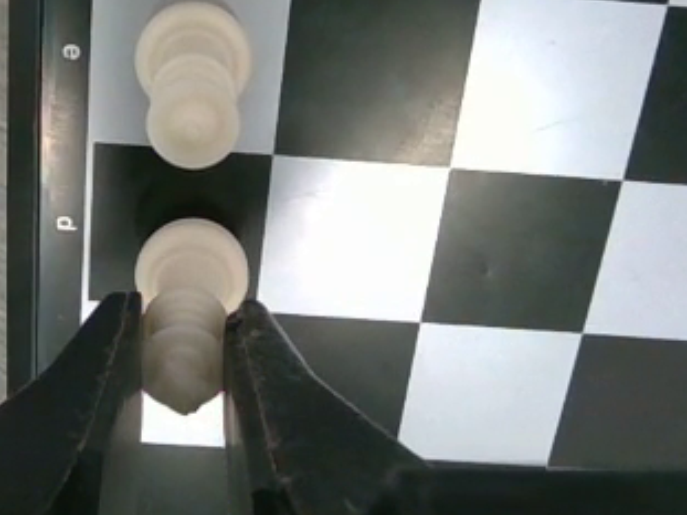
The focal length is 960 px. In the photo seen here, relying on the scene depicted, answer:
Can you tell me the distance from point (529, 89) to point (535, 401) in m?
0.06

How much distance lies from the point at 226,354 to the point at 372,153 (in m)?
0.06

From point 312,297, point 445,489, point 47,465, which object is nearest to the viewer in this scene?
point 445,489

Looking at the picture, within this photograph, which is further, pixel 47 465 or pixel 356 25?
pixel 356 25

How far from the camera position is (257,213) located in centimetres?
17.2

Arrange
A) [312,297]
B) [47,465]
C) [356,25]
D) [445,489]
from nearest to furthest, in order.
[445,489], [47,465], [356,25], [312,297]

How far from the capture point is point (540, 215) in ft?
0.59

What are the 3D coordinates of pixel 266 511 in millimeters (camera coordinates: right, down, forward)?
(-6, 18, 70)

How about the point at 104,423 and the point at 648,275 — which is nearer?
the point at 104,423

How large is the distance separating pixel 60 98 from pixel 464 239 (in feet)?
0.25

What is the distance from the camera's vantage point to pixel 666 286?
19.1 centimetres

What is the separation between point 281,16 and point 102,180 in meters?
0.04

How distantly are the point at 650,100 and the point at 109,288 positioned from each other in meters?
0.10

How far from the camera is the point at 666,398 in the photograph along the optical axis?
20.2 cm

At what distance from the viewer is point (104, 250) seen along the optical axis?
17.1cm

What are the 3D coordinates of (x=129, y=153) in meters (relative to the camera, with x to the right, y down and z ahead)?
(-0.038, -0.018, 0.164)

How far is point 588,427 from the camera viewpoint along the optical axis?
20.3cm

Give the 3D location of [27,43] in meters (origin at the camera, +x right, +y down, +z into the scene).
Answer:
(-0.054, -0.036, 0.155)

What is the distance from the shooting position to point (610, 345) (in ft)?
0.64

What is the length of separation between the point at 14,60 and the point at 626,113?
0.350ft

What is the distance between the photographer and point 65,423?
88 millimetres

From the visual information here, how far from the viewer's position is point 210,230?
0.538 feet

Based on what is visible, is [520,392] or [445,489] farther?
[520,392]
